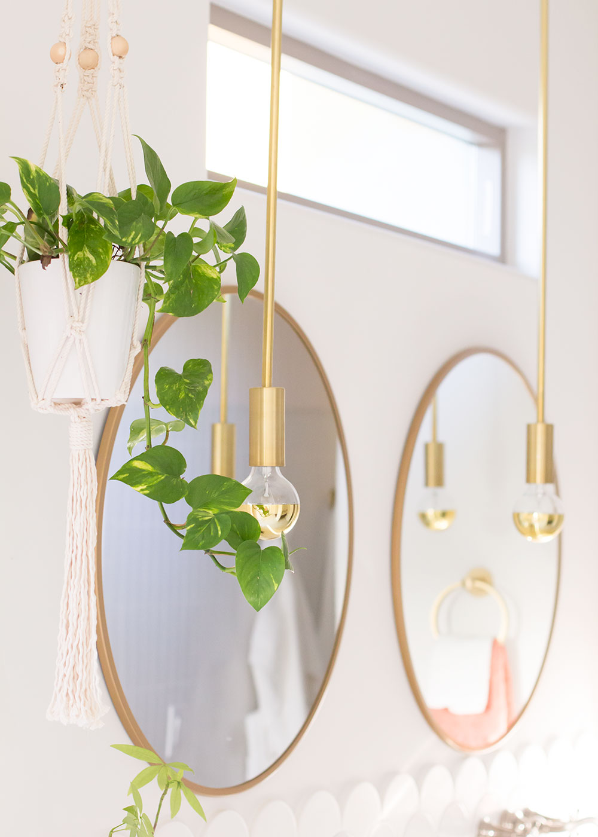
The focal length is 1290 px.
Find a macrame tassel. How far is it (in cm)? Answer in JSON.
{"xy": [79, 592], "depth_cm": 132.7}
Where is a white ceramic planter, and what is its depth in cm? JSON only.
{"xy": [97, 330], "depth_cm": 130.4}
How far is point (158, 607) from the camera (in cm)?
168.0
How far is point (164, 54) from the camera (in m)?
1.717
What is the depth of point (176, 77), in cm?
172.8
